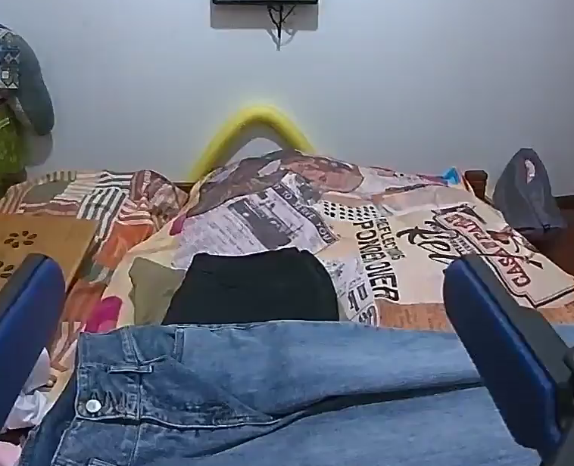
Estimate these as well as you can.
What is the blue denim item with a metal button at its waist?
It is a pair of jeans.
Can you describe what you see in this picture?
Two blue gripper fingers frame a bed with a colorful printed cover, on which lie blue jeans and a folded black garment, with a curved yellow object against the pale wall behind.
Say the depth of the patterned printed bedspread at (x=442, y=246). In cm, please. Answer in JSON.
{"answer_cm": 80}
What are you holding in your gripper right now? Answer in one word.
Nothing
